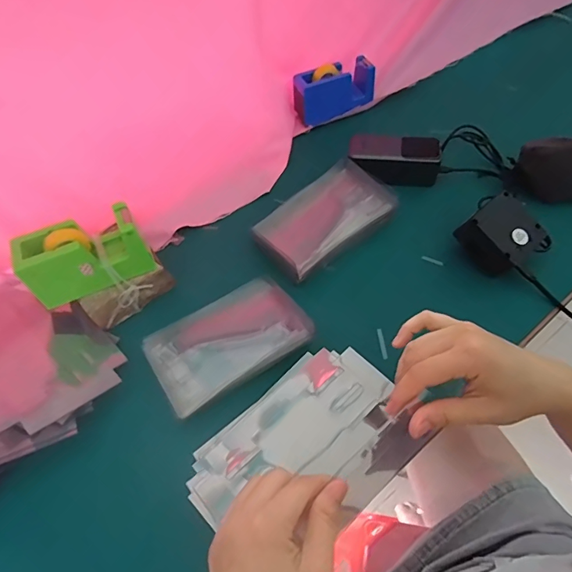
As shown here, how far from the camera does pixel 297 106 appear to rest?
0.722 m

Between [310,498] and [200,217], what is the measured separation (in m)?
0.437

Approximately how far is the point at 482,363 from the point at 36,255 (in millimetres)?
430

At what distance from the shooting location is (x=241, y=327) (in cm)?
52.4

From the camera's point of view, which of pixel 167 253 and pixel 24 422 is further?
pixel 167 253

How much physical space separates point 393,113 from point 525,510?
65.2 centimetres

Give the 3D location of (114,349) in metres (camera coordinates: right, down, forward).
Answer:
(-0.201, 0.074, 0.510)

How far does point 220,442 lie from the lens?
451mm

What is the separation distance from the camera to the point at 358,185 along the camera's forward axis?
62.1 cm

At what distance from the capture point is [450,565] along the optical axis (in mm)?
496

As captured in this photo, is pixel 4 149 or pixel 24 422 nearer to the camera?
pixel 24 422

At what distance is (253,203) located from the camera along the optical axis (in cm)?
65.3

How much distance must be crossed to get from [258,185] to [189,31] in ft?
0.698

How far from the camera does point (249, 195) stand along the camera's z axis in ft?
2.119

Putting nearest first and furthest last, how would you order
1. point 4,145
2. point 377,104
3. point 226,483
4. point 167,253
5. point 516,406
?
point 516,406 → point 226,483 → point 4,145 → point 167,253 → point 377,104

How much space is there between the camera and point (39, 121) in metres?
0.486

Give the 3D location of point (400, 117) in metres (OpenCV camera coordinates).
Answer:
(0.211, -0.311, 0.805)

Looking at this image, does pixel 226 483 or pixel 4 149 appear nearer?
pixel 226 483

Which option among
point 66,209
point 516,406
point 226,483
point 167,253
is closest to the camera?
point 516,406

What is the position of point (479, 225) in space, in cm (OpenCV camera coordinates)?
(22.7, -7.1, 51.1)

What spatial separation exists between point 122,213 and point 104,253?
0.175 ft

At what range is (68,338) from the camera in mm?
527

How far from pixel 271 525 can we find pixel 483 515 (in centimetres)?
39.7
